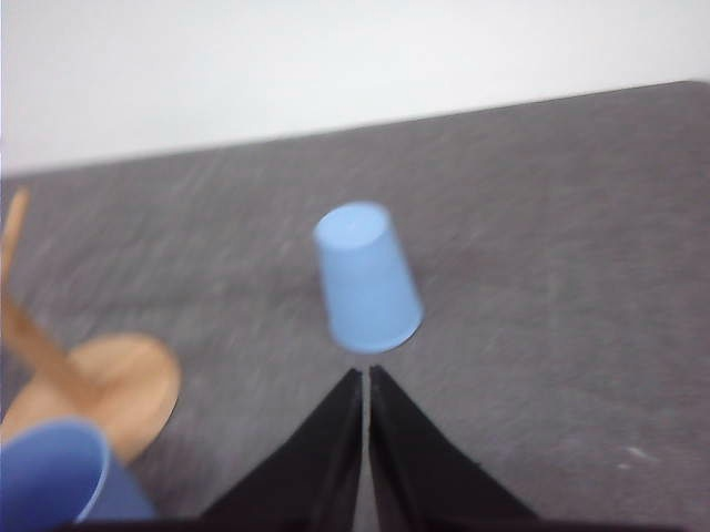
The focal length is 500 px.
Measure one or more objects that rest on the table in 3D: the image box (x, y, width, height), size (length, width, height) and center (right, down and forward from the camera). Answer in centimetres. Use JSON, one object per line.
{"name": "light blue cup", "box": [314, 202, 110, 152], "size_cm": [6.5, 6.5, 10.8], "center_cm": [1.0, 1.6, 40.9]}

